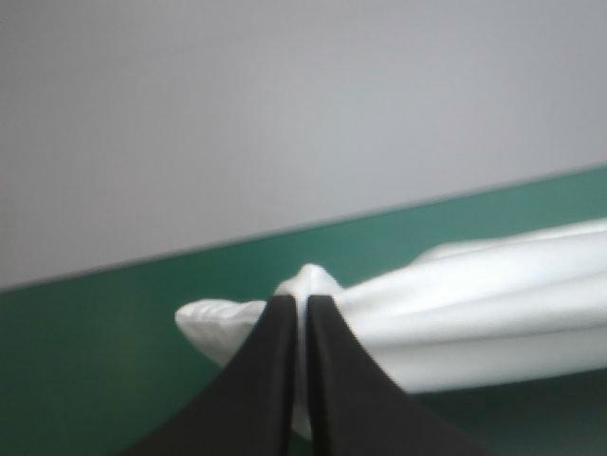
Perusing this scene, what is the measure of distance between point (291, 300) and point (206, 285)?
0.361 meters

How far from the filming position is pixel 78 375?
0.416m

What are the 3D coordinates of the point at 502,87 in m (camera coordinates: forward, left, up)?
(0.583, -0.250, 0.144)

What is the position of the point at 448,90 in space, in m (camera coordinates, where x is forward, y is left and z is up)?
(0.592, -0.186, 0.143)

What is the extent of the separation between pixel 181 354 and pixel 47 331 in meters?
0.138

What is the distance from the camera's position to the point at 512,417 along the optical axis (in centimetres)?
35.2

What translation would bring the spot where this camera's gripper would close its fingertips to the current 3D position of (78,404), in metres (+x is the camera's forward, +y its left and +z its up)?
(0.280, 0.188, -0.137)

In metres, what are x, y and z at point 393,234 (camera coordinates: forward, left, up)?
(0.467, -0.093, -0.029)

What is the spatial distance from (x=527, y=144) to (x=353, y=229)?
0.738ft

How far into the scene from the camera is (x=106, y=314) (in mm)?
450

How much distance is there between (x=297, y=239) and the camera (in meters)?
0.478

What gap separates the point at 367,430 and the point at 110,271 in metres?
0.465

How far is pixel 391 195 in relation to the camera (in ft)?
1.658

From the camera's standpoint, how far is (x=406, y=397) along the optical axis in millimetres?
74

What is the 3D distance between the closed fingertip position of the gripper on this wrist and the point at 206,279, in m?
0.355

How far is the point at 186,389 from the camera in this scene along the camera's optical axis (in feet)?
1.300

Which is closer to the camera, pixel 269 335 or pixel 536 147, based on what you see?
pixel 269 335

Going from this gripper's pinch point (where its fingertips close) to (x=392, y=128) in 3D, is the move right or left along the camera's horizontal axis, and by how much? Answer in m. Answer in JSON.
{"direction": "right", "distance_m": 0.110}

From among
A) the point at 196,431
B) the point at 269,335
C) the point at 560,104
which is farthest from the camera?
the point at 560,104

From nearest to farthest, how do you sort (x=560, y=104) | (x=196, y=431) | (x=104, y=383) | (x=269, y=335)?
1. (x=196, y=431)
2. (x=269, y=335)
3. (x=104, y=383)
4. (x=560, y=104)

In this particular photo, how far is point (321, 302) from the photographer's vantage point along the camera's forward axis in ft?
0.359

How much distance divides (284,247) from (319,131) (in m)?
0.172

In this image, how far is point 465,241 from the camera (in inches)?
17.83

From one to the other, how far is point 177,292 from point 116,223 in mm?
128

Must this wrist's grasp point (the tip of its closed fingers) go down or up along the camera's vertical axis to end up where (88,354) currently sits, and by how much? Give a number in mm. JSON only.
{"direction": "down", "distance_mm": 104}

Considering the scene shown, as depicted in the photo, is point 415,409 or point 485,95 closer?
point 415,409

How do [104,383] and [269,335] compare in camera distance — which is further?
[104,383]
